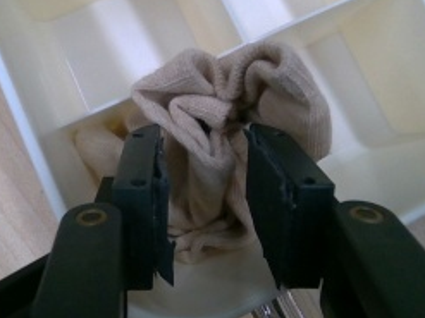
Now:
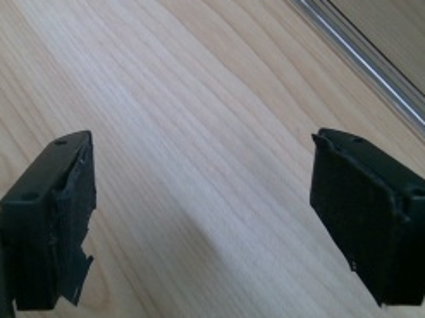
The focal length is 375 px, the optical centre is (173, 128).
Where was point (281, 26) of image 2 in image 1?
out of view
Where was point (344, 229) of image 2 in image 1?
on the gripper
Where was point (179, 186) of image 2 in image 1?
out of view
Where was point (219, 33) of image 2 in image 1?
out of view
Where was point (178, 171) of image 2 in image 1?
out of view
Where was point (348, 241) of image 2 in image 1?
on the gripper
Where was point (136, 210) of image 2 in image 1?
out of view
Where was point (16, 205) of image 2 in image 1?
on the gripper
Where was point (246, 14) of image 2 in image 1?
out of view
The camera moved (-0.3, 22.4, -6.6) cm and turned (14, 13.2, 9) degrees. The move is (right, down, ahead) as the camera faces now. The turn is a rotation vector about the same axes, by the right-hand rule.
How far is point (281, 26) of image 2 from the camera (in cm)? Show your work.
In image 1: out of view, so can't triangulate
Estimated depth ≈ 18.5 cm
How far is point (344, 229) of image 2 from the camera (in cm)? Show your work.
In image 1: it moves with the camera, so can't triangulate
Estimated depth ≈ 8.3 cm
